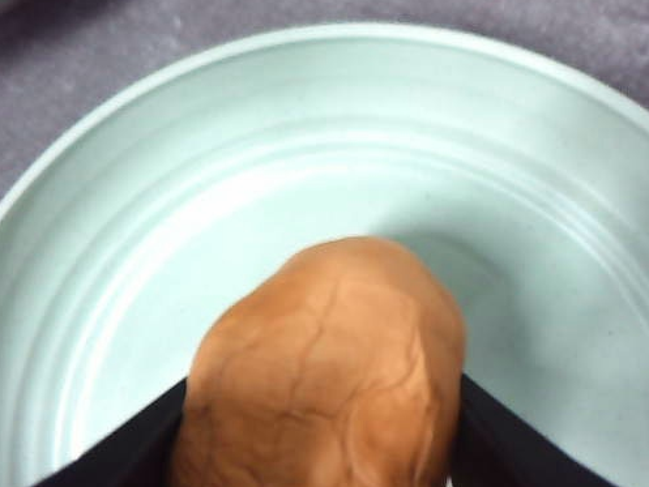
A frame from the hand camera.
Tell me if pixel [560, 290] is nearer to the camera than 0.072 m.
No
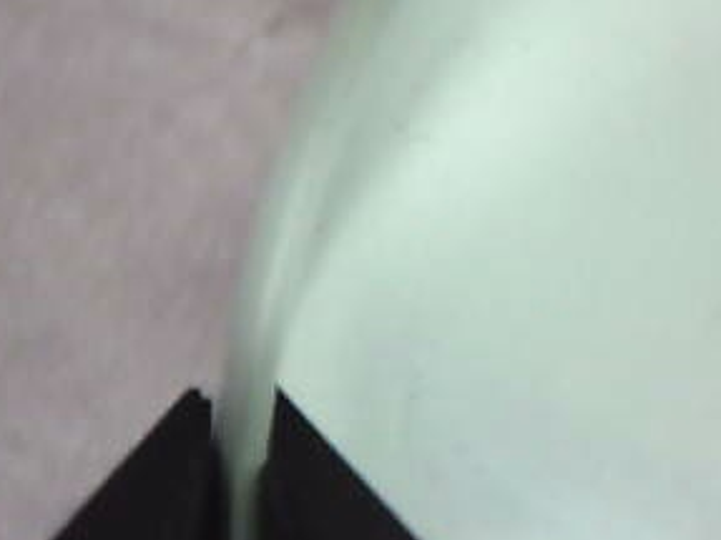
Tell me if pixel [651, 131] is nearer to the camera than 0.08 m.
No
